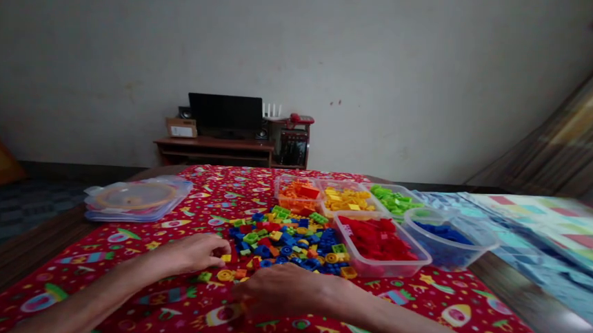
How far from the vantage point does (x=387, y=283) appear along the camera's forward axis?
11.90 inches

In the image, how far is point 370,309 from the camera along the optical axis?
0.17 m

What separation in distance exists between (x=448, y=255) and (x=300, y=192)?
1.114ft

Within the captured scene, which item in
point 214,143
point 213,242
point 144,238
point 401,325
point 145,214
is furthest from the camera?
point 214,143

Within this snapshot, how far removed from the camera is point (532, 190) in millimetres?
2078

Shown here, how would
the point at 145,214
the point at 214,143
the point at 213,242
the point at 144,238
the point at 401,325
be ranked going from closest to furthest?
1. the point at 401,325
2. the point at 213,242
3. the point at 144,238
4. the point at 145,214
5. the point at 214,143

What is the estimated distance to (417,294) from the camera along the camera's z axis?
28.6 cm

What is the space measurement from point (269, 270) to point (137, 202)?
1.278 ft

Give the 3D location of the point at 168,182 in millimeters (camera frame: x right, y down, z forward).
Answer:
(-327, 54, 545)

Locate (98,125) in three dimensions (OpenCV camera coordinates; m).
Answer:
(-1.637, -0.438, 1.887)

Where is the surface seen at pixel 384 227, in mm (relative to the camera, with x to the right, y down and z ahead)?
(168, 153, 397)

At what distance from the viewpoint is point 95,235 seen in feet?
1.19

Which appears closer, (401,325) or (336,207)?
(401,325)

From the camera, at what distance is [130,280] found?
0.630 ft

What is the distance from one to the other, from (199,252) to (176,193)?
298 mm

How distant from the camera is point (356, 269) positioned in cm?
30.8

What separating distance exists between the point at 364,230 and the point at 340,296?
208 millimetres

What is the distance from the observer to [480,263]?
0.38m

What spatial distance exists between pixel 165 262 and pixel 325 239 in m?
0.26

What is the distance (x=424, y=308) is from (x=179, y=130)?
1.72m

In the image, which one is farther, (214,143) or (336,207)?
(214,143)

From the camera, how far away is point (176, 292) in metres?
0.25

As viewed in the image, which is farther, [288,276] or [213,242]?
[213,242]
